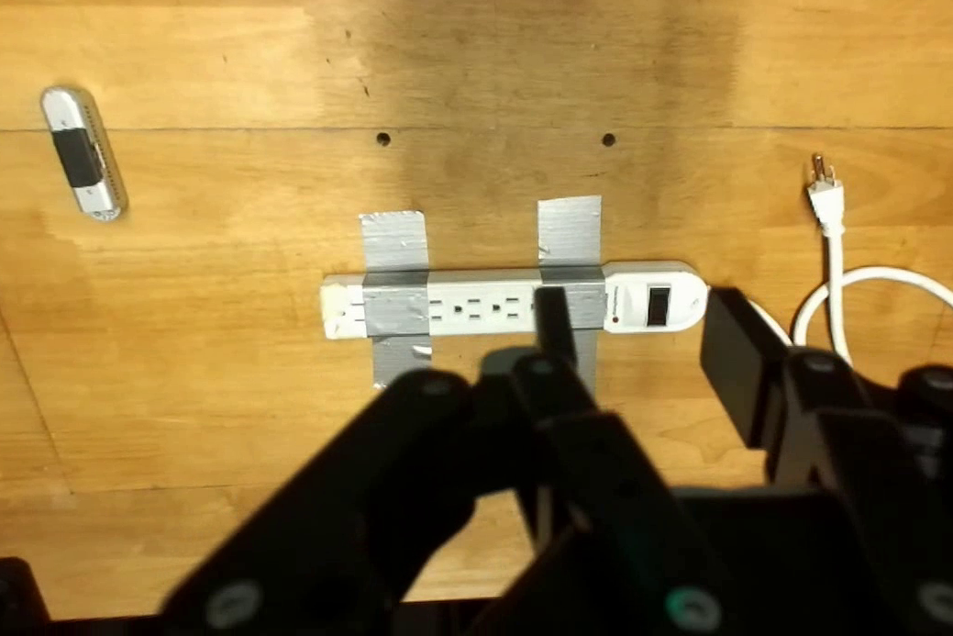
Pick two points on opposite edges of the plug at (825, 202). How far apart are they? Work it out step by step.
Physical size ≈ 6.1 cm
Opposite edges: (822, 156), (829, 237)
Apparent size = sqrt((829 - 822)^2 + (237 - 156)^2) = 81 px
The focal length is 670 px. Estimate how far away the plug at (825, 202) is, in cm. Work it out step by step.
Distance = focal length * physical size / apparent size = 670 * 6.1 / 81 = 50.5 cm
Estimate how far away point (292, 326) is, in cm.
53.6
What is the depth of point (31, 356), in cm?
53.4
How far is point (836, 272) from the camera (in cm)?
52.2
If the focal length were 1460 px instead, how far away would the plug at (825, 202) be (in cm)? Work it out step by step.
Distance = focal length * physical size / apparent size = 1460 * 6.1 / 81 = 110.0 cm
